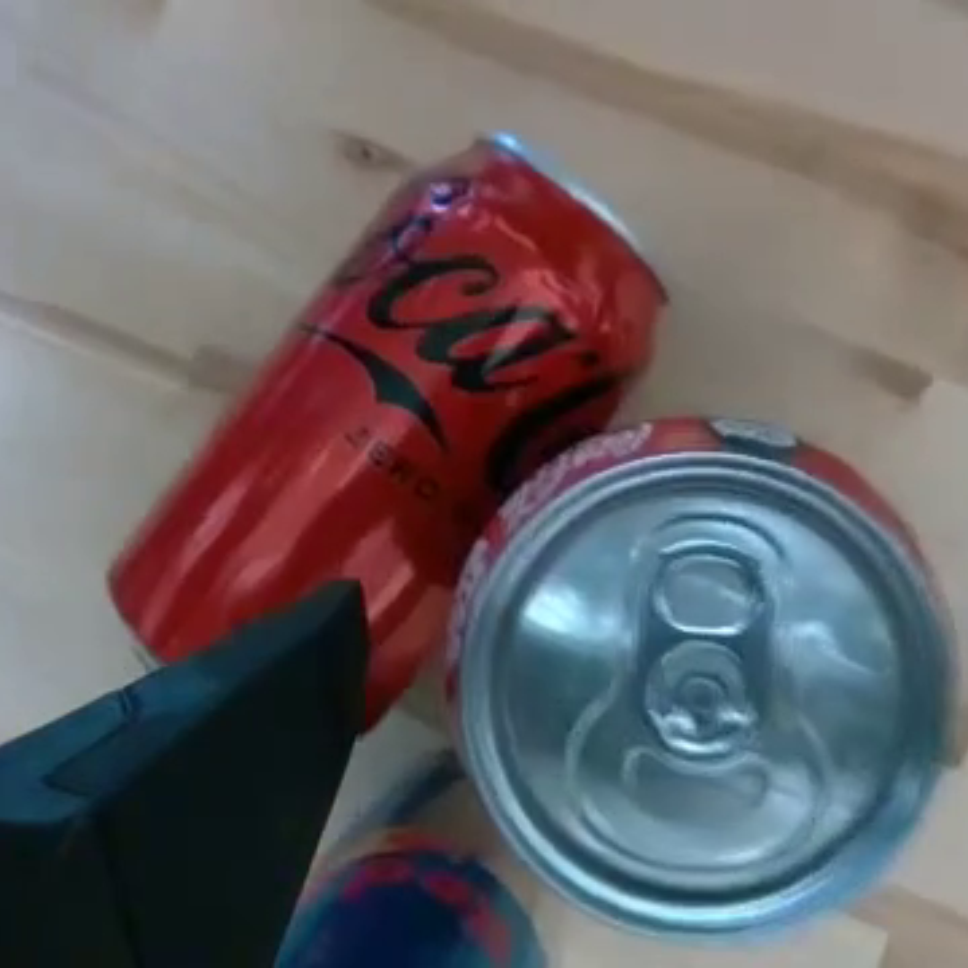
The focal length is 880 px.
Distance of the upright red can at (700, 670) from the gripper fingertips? The gap is 1.3 centimetres.
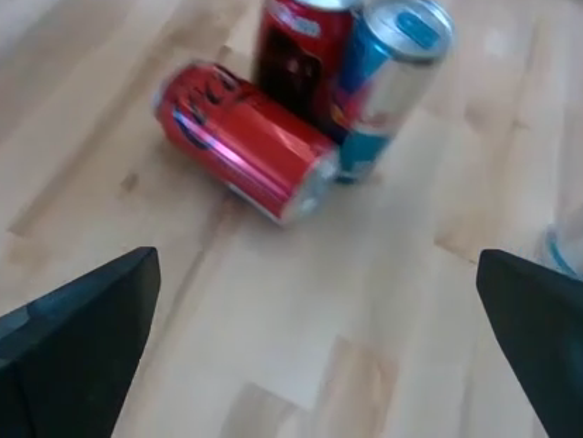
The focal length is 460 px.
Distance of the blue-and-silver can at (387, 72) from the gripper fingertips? The gap is 16.8 centimetres.
